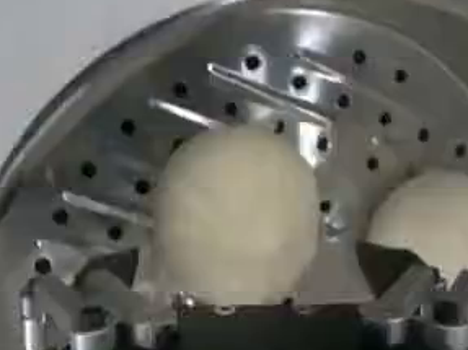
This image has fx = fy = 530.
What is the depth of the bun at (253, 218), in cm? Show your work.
Physical span: about 6.7 cm
Endpoints: (155, 199), (318, 231)
Span in the image = sqrt((318 - 155)^2 + (231 - 199)^2) = 166 px
Depth = focal length * physical span / span in the image = 530 * 6.7 / 166 = 21.4 cm
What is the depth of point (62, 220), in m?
0.23
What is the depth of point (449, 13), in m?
0.19
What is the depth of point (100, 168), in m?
0.23
